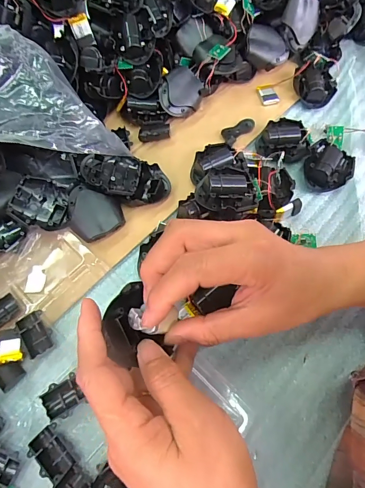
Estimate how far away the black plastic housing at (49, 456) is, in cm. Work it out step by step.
Endpoints: (37, 434), (65, 476)
Physical size: about 3.9 cm
Apparent size = sqrt((65 - 37)^2 + (476 - 434)^2) = 50 px
Focal length: about 350 px
Distance from the camera = focal length * physical size / apparent size = 350 * 3.9 / 50 = 27.3 cm
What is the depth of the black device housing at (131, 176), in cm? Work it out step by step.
Endpoints: (79, 165), (170, 192)
Physical size: about 10.2 cm
Apparent size = sqrt((170 - 79)^2 + (192 - 165)^2) = 95 px
Distance from the camera = focal length * physical size / apparent size = 350 * 10.2 / 95 = 37.6 cm
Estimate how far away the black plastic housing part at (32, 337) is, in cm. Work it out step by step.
Endpoints: (26, 315), (45, 352)
Physical size: about 3.8 cm
Apparent size = sqrt((45 - 26)^2 + (352 - 315)^2) = 42 px
Distance from the camera = focal length * physical size / apparent size = 350 * 3.8 / 42 = 31.7 cm
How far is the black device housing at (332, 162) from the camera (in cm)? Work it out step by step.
Endpoints: (325, 138), (325, 192)
Physical size: about 5.9 cm
Apparent size = 192 - 138 = 54 px
Distance from the camera = focal length * physical size / apparent size = 350 * 5.9 / 54 = 38.2 cm
